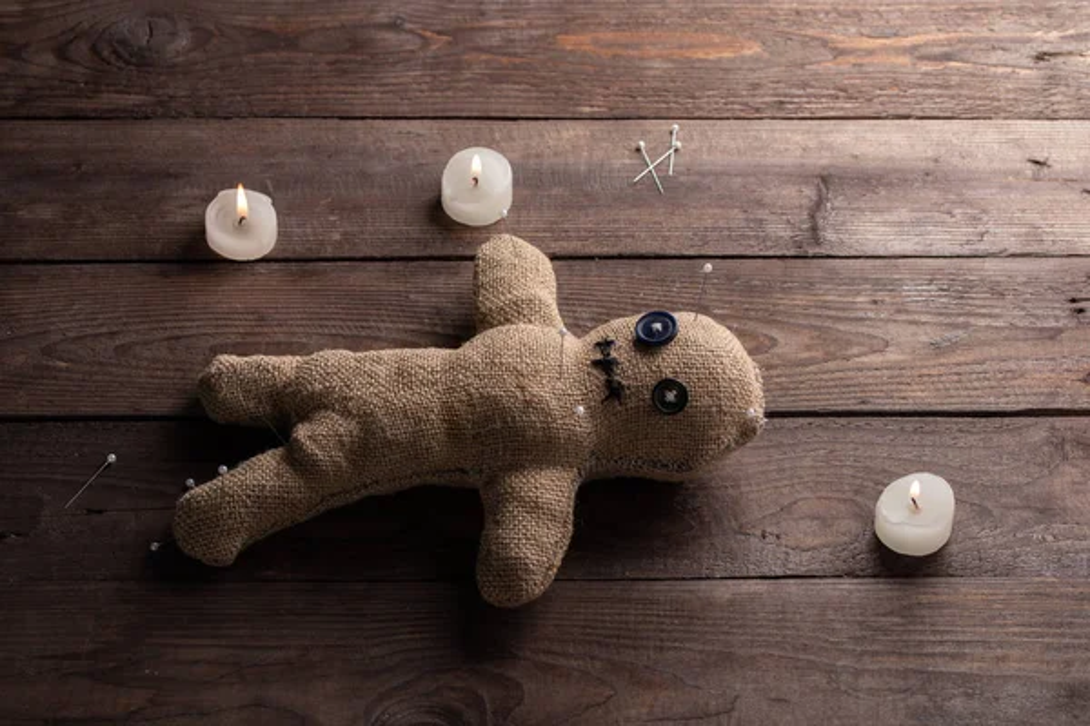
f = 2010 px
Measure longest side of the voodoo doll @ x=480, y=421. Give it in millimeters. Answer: Approx. 294 mm
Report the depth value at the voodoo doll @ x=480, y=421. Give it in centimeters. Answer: Approx. 99.6 cm
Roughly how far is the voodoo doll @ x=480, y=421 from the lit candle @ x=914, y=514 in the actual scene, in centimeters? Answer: Approx. 22.5 cm
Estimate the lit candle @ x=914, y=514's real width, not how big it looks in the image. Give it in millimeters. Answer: Approx. 41 mm
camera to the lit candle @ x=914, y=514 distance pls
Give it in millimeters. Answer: Approx. 1018 mm
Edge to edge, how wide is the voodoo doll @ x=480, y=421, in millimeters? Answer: Approx. 174 mm
